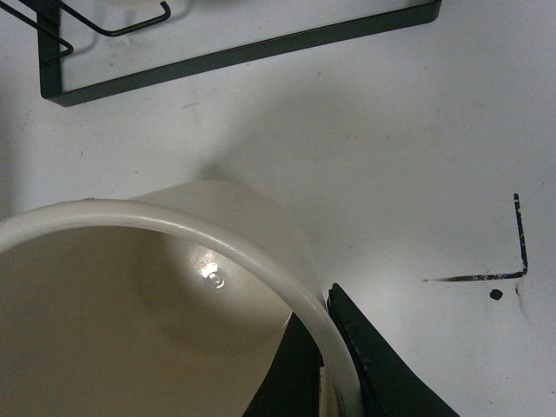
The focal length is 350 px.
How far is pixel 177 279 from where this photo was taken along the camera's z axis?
0.509ft

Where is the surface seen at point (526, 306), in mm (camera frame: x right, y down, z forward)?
(106, 40, 147)

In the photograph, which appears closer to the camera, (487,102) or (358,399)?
(358,399)

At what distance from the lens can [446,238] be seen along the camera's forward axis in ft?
0.51

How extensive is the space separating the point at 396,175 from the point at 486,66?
6.3 cm

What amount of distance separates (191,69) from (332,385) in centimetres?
17.5

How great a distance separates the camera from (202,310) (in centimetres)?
15.5

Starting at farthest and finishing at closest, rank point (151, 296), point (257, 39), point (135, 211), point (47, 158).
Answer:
point (47, 158)
point (257, 39)
point (151, 296)
point (135, 211)

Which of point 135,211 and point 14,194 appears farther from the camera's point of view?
point 14,194

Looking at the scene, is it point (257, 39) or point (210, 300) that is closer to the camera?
point (210, 300)

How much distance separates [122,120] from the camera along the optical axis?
204mm

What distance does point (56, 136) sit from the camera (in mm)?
218

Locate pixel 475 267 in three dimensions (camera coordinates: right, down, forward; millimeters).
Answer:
(88, 24, 153)

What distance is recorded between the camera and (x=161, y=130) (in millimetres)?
197

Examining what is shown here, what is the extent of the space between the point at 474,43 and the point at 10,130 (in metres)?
0.28

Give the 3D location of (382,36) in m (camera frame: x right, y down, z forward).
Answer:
(0.051, -0.086, 0.168)

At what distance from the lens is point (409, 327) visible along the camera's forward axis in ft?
0.52

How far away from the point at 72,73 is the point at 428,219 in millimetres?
220

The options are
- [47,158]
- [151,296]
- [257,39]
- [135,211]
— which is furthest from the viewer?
[47,158]

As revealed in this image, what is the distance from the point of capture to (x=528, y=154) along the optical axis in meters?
0.15

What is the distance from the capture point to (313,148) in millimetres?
174

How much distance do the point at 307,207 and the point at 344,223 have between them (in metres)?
0.02

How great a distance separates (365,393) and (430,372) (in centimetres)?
11.0
